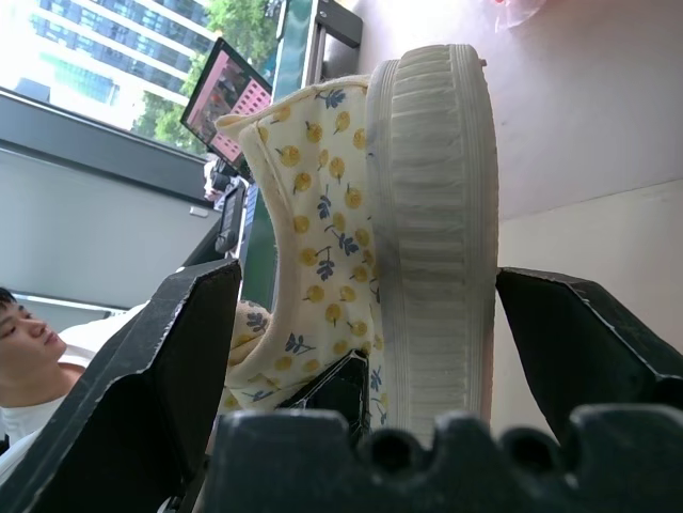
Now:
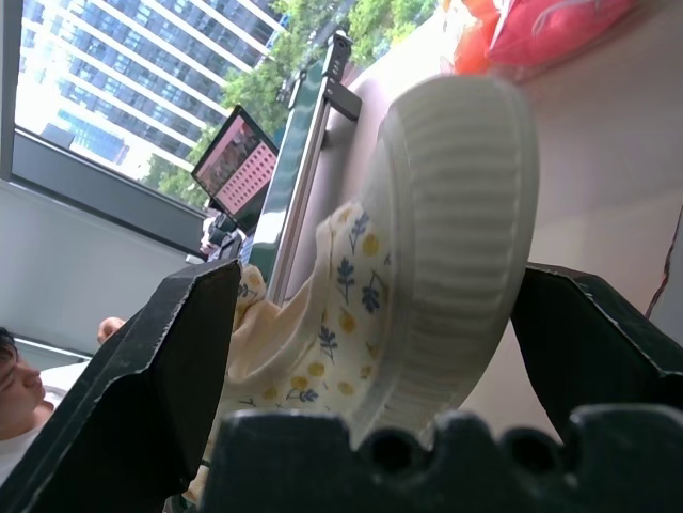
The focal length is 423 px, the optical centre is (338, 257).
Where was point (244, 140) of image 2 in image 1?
[232, 79]
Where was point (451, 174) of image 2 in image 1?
moved
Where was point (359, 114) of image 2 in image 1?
[360, 39]
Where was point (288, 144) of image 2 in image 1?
[280, 87]
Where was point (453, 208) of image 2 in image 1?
moved
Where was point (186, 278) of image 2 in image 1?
on the gripper
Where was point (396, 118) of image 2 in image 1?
moved
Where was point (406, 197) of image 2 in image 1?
moved
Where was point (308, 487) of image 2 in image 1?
on the gripper
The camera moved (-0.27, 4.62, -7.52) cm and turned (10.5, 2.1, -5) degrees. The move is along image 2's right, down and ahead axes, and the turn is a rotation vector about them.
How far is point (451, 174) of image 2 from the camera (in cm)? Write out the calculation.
Match in image 1: it moved, so can't triangulate
Depth by eye ≈ 7.8 cm
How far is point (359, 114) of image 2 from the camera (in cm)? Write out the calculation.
Match in image 1: (360, 39)
Lens distortion: small
With the camera's turn undone = (360, 39) rotated by (-10.5, -2.1, 5) degrees = (358, 132)
Parallax in y = 132 - 114 = 18 px
Pixels from centre = 132 - 257 = -125 px
Depth = (focal length × move down - pixels from centre × move ahead) / parallax = (423 × 4.62 - (-125) × (-7.52)) / 18 = (1954.26 - 940) / 18 = 1014.26 / 18 = 56.3 cm
